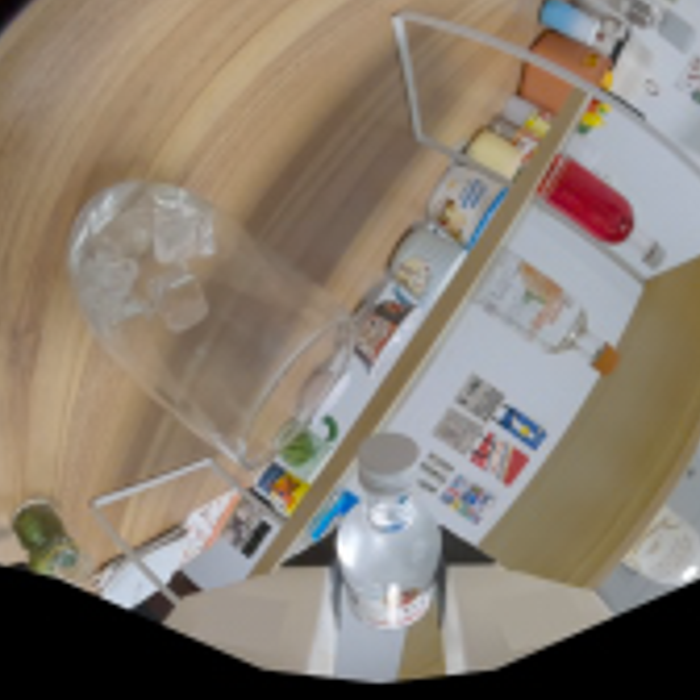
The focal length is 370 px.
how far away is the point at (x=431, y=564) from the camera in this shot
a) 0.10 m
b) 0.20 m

a

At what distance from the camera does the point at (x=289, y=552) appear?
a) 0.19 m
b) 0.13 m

a

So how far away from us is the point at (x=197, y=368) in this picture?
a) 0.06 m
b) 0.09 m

b

